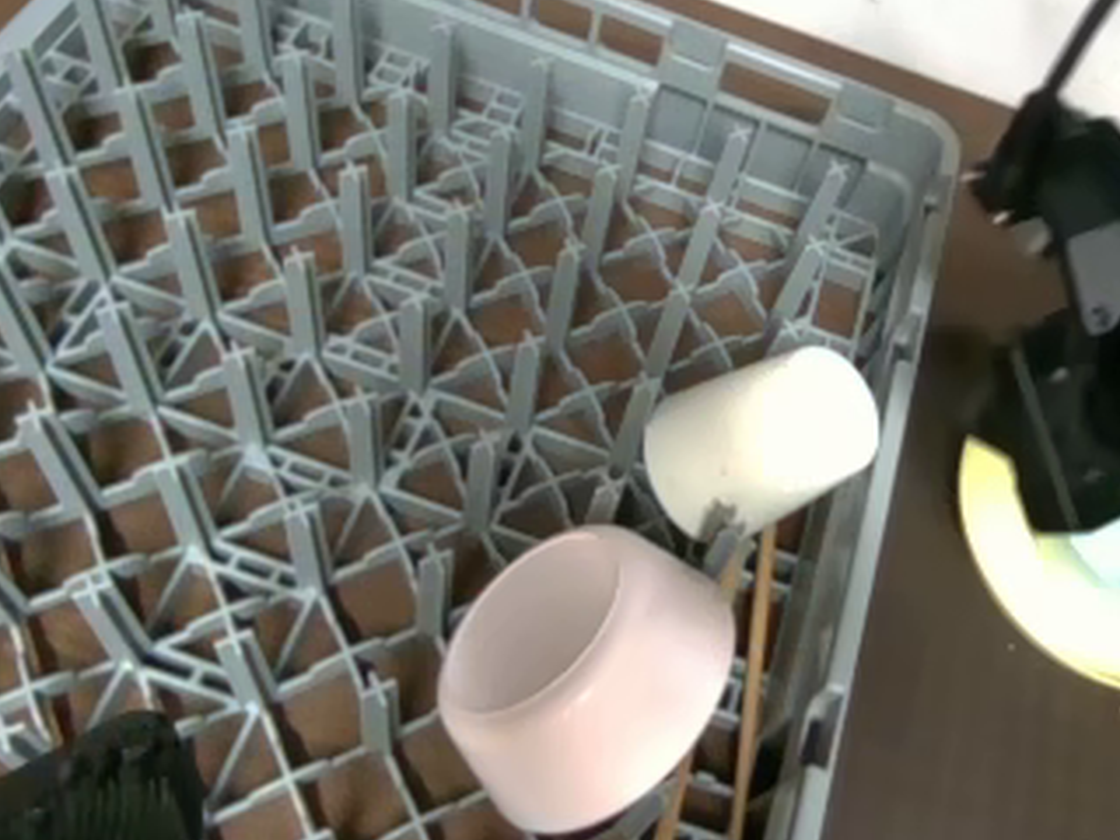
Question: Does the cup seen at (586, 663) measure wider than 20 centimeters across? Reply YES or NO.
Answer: NO.

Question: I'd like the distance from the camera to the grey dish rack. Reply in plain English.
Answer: Its depth is about 54.7 centimeters.

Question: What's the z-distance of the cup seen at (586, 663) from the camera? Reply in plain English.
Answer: It's about 39.5 centimeters away.

